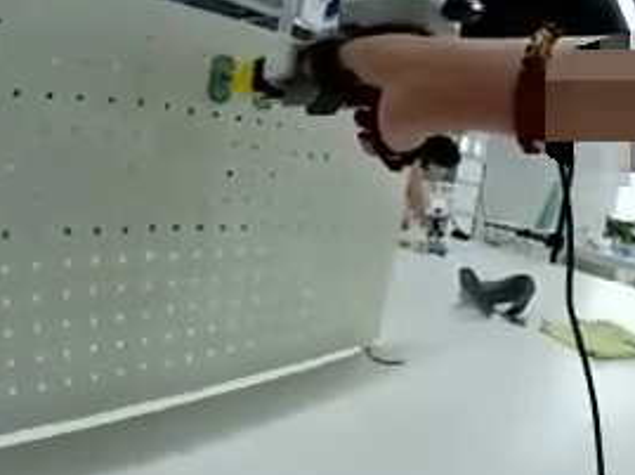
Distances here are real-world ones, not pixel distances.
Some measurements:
1. From pixel (522, 431), how far is pixel (381, 332)?
about 315 mm
2. How far from the camera would you say pixel (522, 431) is?
about 505 mm
3. Hey, which is nearer the camera, pixel (381, 332) or pixel (433, 395)?
pixel (433, 395)
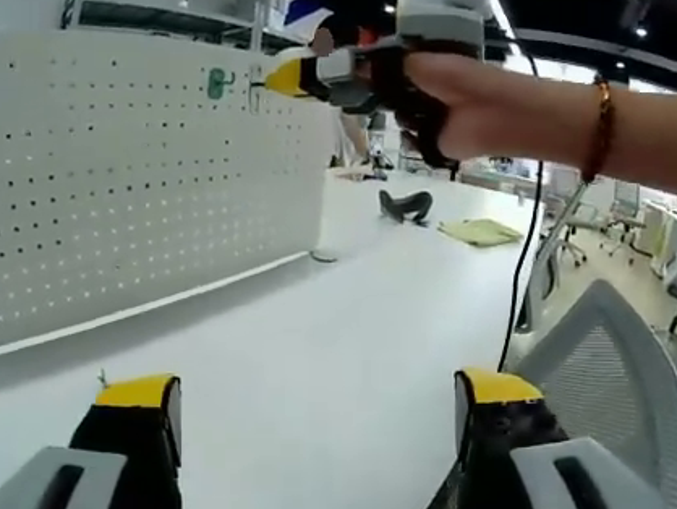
4. From pixel (553, 203), how far is pixel (434, 214)?
about 2742 mm
5. How far from the camera would you say pixel (434, 214) is?
about 1141 mm
6. Hey, which is nearer the camera, pixel (221, 42) or pixel (538, 427)?
pixel (538, 427)
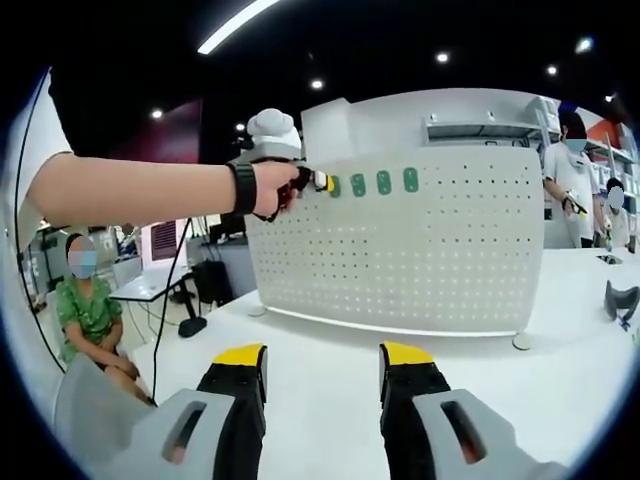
7. From pixel (448, 175), how far is pixel (350, 107)?
about 2917 mm
8. How far from the camera would you say pixel (350, 107) is?
about 2533 mm
9. Hey, which is nearer the camera, pixel (310, 289) or pixel (410, 363)?
pixel (410, 363)
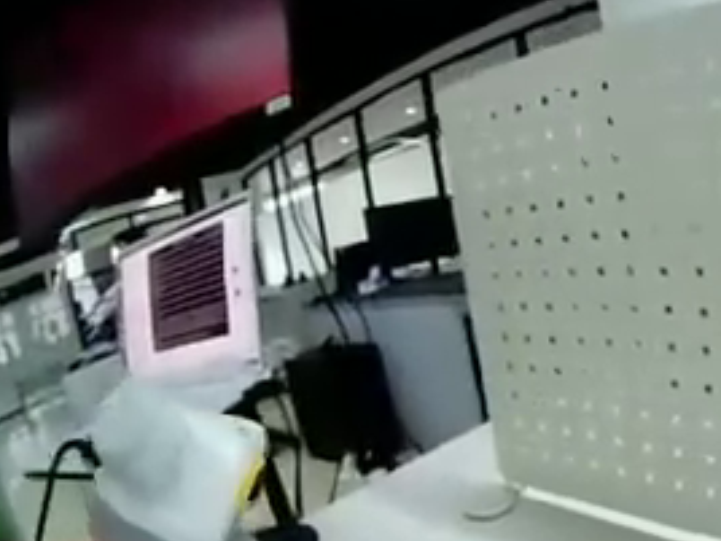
10. From pixel (482, 418), how far is pixel (364, 324)?
about 737 mm
11. How far from the camera would you say pixel (482, 418) is?
about 2228 mm
12. Hey, which is nearer the camera, pixel (364, 324) or pixel (488, 300)?
pixel (488, 300)
